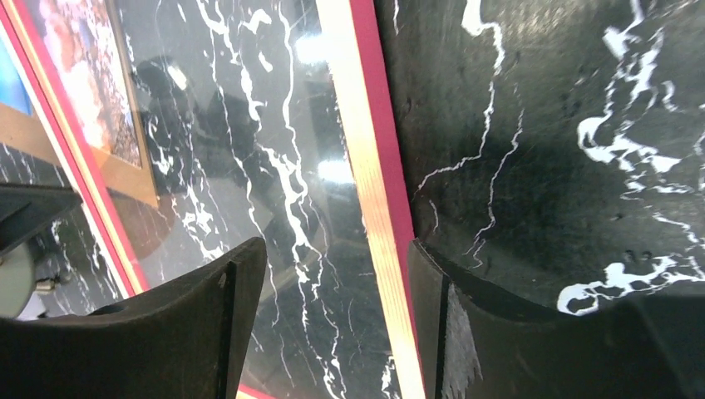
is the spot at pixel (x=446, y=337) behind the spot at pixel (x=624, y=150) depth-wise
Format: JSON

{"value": false}

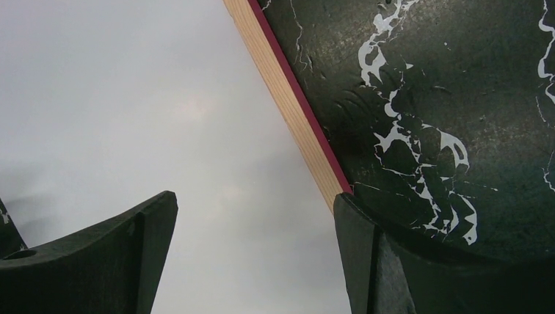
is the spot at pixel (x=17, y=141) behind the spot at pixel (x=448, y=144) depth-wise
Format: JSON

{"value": true}

